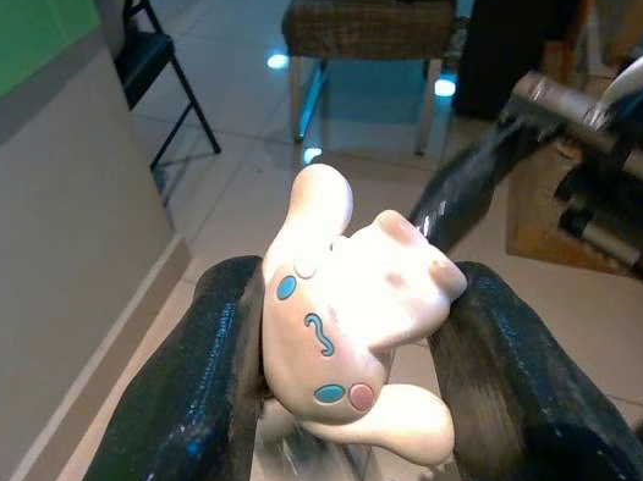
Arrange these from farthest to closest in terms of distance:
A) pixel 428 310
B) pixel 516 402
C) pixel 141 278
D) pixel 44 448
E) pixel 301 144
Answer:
pixel 301 144 → pixel 141 278 → pixel 44 448 → pixel 428 310 → pixel 516 402

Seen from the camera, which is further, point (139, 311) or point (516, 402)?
point (139, 311)

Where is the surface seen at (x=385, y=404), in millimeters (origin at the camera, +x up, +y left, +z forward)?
(-28, -11, 84)

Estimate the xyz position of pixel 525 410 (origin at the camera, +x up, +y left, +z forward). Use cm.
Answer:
(-2.1, -2.5, 6.2)

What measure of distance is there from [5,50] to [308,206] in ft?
2.114

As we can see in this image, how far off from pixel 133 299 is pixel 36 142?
0.382 meters

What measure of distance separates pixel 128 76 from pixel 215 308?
1.030 m

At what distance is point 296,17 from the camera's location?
1.059m

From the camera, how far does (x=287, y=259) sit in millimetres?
87

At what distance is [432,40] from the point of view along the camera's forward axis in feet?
3.372

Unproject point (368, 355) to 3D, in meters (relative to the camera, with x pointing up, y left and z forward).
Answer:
(-0.019, -0.008, 0.082)

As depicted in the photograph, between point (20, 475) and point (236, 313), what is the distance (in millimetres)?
900

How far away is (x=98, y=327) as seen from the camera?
0.877 m

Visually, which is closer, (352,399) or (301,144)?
(352,399)

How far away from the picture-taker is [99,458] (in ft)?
0.187

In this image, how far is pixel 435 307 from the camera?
0.086m

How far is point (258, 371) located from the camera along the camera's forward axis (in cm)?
8.1

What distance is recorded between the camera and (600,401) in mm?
62

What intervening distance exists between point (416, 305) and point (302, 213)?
0.029m

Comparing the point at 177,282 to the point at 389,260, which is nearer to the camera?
the point at 389,260

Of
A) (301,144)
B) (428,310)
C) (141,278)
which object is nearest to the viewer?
(428,310)

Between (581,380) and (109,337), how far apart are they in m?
0.952

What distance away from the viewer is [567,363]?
66 millimetres
